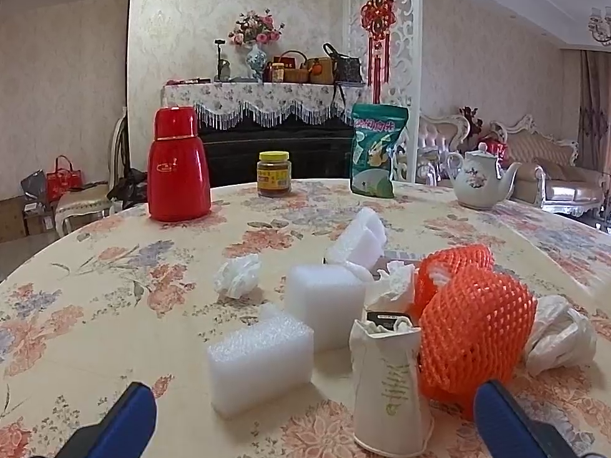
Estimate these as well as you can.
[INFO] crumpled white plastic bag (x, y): column 562, row 336
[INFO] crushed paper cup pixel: column 390, row 389
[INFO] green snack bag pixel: column 377, row 151
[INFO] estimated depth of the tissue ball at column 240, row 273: 443 mm
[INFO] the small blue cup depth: Not visible
